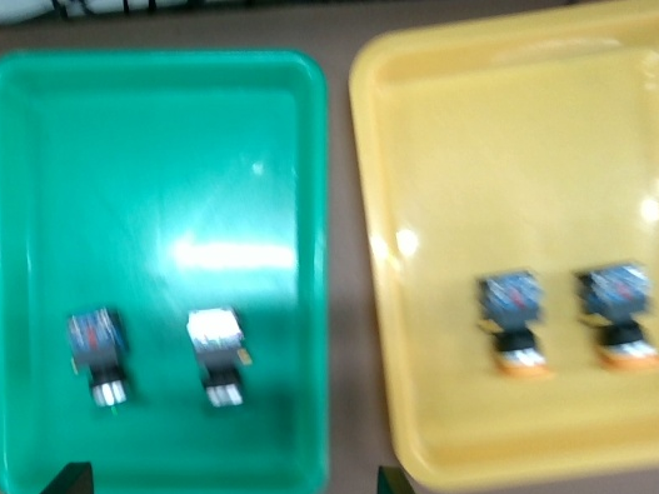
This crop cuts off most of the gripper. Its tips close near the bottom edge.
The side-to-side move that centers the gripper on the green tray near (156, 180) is 3 inches to the left.
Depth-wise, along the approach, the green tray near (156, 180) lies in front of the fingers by 9 inches.
